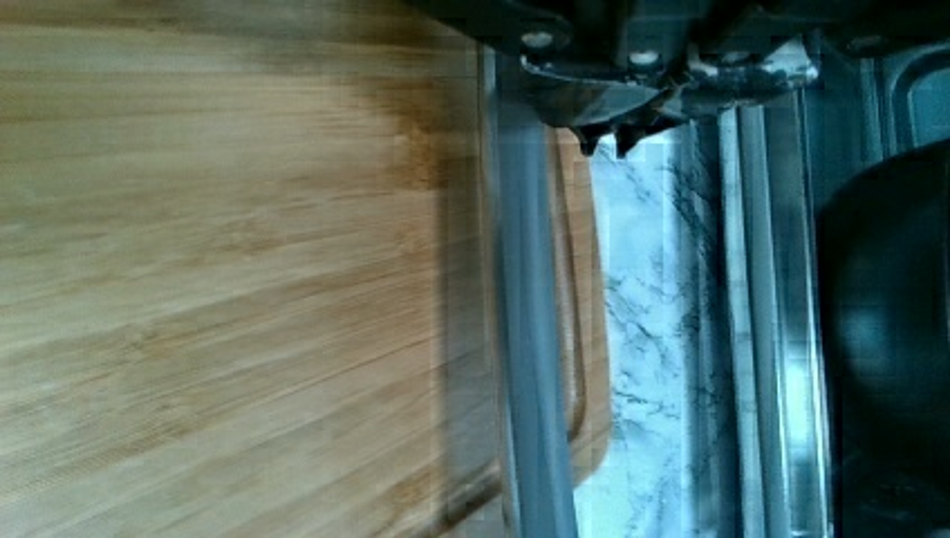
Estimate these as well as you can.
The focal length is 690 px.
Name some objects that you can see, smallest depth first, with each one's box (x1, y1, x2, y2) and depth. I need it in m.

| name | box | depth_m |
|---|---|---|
| wooden cutting board | [0, 0, 609, 536] | 0.138 |
| black pan | [818, 141, 950, 491] | 0.301 |
| metal sink | [804, 45, 950, 538] | 0.477 |

